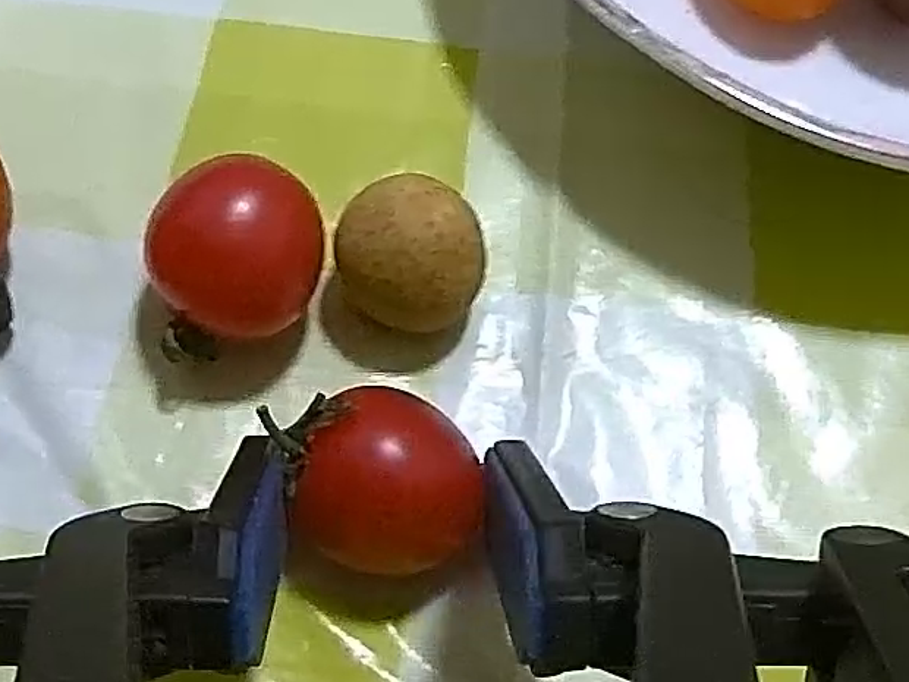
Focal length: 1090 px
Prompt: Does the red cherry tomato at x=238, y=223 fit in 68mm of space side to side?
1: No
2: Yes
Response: 2

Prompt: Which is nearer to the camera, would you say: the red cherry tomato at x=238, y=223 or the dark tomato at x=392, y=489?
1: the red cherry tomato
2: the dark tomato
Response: 2

